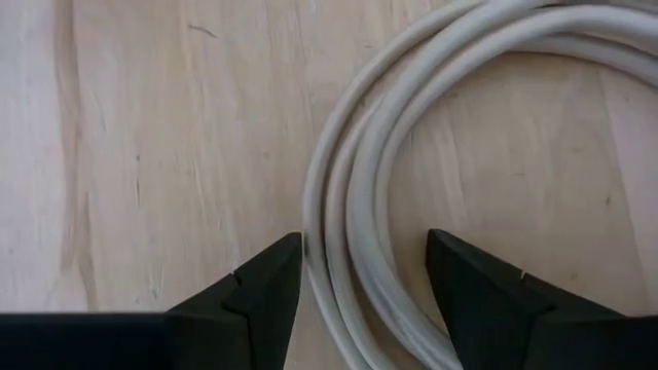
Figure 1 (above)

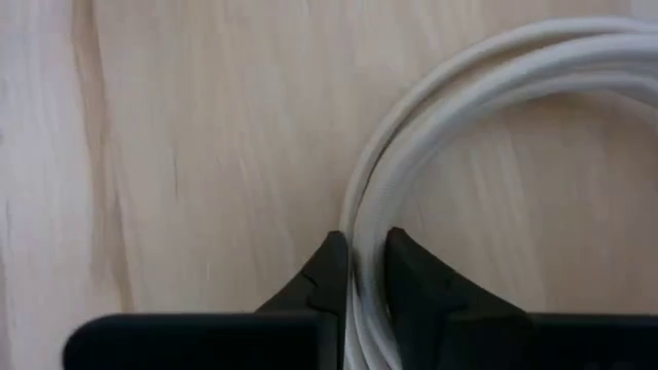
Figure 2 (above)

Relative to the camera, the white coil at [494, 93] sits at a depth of 8.9 cm.
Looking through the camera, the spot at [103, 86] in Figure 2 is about 9.7 cm away.
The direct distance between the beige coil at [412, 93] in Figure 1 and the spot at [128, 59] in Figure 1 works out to 9.3 cm.
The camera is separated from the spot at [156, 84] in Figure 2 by 9.7 cm.
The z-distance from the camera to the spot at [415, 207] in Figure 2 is 9.5 cm.
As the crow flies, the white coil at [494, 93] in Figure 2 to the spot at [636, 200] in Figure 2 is 5.2 cm.
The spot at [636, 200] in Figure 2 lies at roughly 9.3 cm from the camera.
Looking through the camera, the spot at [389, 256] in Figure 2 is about 9.1 cm away.
